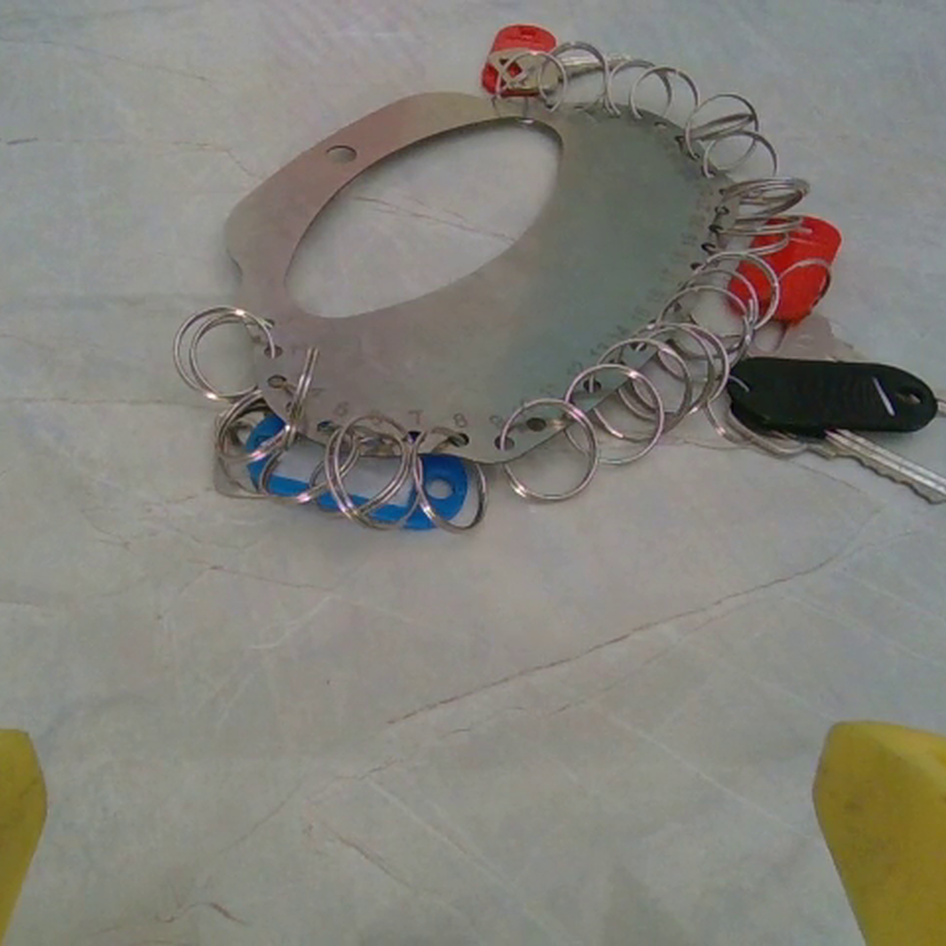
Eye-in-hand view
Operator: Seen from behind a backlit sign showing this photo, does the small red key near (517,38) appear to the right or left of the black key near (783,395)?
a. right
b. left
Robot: a
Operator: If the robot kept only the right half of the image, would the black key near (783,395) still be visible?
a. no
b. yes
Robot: b
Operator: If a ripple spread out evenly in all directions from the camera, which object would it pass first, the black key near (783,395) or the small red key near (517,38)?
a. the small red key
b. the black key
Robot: b
